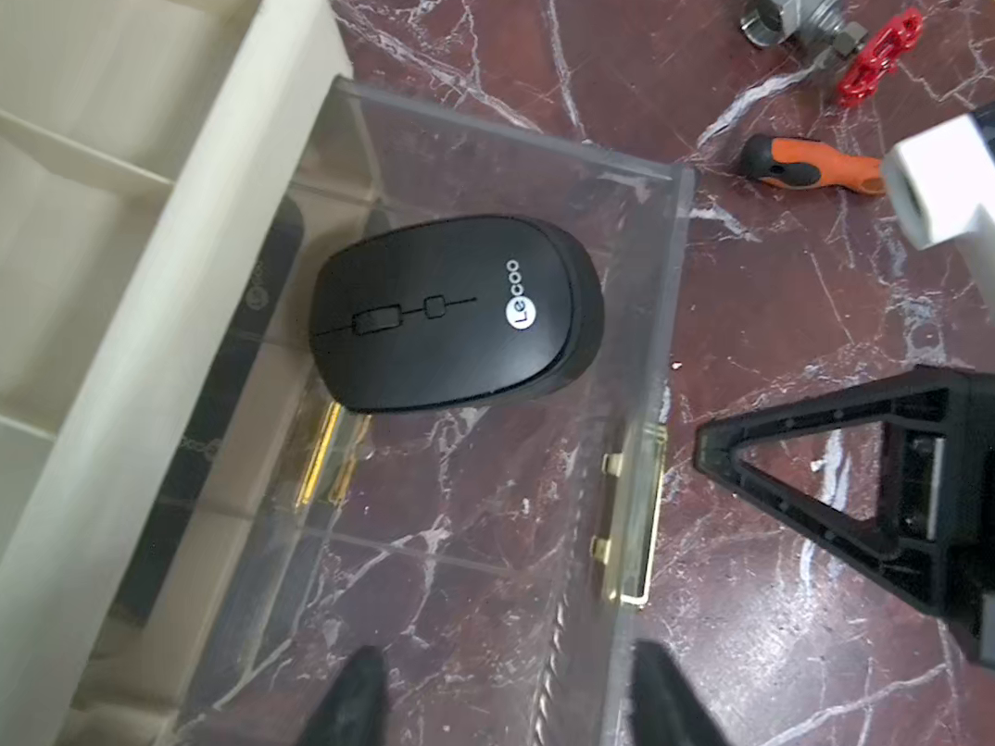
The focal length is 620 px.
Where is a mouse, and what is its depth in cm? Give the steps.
Pixel: (455, 309)
Edges: (310, 327), (601, 297)
Apparent size = sqrt((601 - 310)**2 + (327 - 297)**2) = 293 px
True size ~ 9.6 cm
Distance from the camera = focal length * true size / apparent size = 620 * 9.6 / 293 = 20.3 cm
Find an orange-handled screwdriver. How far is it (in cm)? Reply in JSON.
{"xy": [788, 163], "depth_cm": 39.8}
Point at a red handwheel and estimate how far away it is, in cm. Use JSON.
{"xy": [900, 35], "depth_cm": 38.4}
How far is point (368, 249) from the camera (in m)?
0.205
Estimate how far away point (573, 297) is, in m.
0.200
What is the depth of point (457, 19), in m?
0.439
